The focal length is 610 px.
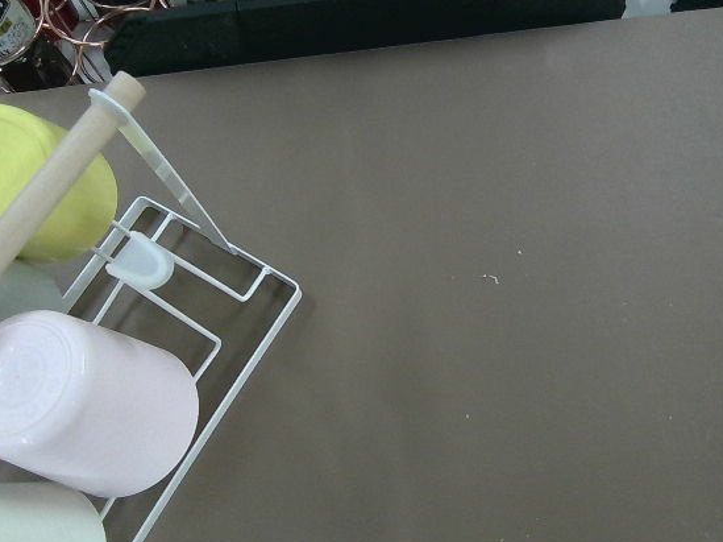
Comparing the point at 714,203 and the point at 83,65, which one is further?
the point at 83,65

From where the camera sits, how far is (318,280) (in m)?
0.412

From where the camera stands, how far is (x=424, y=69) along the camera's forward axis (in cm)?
46.2

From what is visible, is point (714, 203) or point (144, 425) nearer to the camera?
point (144, 425)

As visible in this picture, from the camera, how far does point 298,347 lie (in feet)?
1.303

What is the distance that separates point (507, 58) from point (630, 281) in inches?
7.49

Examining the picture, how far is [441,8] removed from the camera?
44.4 cm

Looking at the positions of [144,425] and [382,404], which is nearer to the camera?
[144,425]

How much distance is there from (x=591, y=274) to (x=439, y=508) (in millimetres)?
180

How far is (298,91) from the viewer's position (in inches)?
18.16

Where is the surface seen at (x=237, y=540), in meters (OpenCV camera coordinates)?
(-0.073, 0.158, 0.361)

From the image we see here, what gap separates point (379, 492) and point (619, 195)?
0.256m

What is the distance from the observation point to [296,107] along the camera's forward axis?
457 mm

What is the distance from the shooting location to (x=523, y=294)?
401 mm

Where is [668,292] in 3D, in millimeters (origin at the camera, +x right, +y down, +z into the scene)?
(202, 14, 397)

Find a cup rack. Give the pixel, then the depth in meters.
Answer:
(217, 416), 0.380 meters

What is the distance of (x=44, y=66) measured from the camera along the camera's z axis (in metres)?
0.504
